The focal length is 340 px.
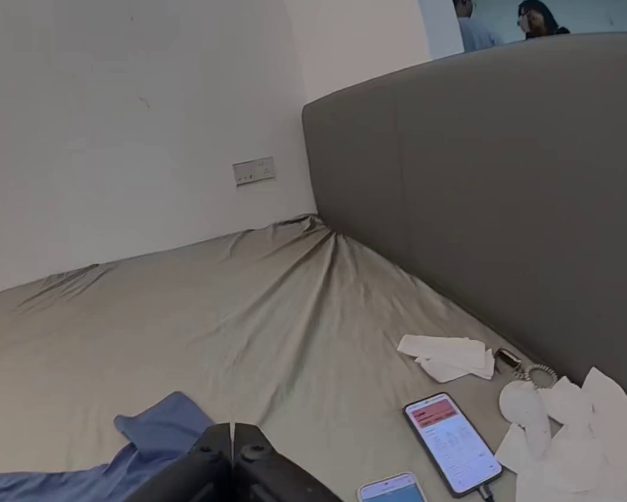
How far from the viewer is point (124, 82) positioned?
111.7 centimetres

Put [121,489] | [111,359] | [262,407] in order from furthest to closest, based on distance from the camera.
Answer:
[111,359] > [262,407] > [121,489]

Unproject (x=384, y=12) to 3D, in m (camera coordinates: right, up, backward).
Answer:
(0.214, 0.606, -0.727)

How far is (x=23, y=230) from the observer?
1.10 meters

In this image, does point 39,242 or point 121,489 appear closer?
point 121,489

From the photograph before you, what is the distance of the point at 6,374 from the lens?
20.86 inches

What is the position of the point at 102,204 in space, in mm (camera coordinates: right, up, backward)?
(-879, 215, -1215)

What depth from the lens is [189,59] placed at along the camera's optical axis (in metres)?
1.18

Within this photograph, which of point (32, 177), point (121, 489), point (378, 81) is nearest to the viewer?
point (121, 489)

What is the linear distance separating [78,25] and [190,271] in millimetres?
1182

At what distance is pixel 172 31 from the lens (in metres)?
1.12

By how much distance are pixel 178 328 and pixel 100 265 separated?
0.84m

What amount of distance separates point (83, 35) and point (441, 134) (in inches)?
55.33

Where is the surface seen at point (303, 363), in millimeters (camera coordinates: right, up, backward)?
(-13, -198, -575)

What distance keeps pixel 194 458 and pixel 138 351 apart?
67.4cm

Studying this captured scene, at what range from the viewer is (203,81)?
122.9 centimetres

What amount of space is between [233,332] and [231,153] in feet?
2.98

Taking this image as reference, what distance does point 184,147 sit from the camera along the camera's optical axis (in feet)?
4.19

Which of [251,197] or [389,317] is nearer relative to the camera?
[389,317]

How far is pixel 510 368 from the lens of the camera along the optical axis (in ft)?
1.63

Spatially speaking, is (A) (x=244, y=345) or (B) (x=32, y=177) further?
(B) (x=32, y=177)

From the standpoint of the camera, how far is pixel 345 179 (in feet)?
3.66

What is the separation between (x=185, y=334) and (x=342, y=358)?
354mm
